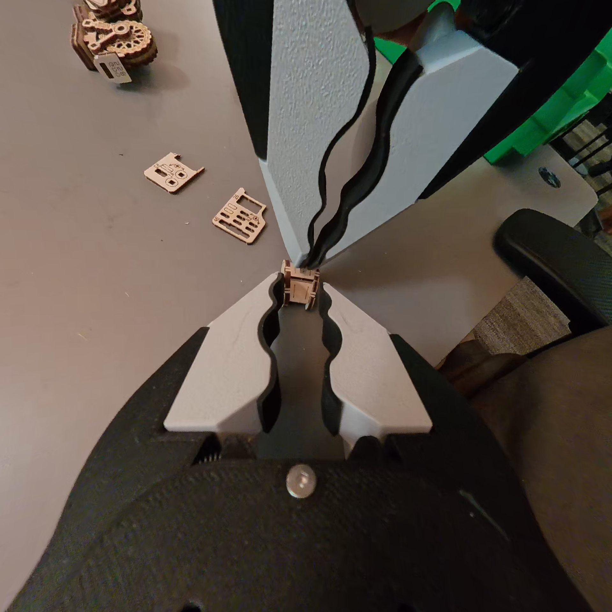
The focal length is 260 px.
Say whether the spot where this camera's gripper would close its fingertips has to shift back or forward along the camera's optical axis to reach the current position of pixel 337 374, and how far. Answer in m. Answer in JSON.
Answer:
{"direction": "back", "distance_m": 0.075}

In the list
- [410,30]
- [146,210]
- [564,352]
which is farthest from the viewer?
[564,352]

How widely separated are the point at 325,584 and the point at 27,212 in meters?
0.20

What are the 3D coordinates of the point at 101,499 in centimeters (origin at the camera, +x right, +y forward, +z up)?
(-4.0, 5.1, -3.8)

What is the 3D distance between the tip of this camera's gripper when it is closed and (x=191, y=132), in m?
0.14

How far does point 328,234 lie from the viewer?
119 millimetres

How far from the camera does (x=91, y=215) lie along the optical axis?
0.14 metres

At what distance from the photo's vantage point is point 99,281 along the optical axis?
0.13 m

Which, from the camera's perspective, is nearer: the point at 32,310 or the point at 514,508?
the point at 514,508

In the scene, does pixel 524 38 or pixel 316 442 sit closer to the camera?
pixel 524 38

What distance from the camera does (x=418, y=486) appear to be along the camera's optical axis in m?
0.05

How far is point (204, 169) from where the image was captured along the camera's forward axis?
0.579 feet

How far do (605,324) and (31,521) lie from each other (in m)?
0.36

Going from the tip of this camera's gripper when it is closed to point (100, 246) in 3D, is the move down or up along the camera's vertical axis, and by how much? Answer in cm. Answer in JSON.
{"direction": "up", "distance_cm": 1.8}

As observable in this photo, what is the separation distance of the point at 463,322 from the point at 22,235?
0.28 meters

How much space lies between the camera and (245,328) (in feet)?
0.31

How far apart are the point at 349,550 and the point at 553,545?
138mm

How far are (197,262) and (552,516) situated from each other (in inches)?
8.56

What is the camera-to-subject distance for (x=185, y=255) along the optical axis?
0.497ft

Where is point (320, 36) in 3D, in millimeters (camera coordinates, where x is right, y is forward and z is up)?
(3, 60, 62)

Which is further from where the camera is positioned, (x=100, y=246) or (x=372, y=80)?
(x=100, y=246)

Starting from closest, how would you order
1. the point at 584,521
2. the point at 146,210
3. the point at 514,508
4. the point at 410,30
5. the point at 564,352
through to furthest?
the point at 514,508, the point at 410,30, the point at 584,521, the point at 146,210, the point at 564,352

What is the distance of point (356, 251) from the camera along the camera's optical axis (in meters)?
0.19

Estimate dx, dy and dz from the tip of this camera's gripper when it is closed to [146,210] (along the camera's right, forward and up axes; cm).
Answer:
(-9.6, 0.2, 4.3)

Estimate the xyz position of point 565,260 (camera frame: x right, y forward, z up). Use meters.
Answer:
(0.222, 0.219, 0.039)

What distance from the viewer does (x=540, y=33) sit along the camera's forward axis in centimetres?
6.0
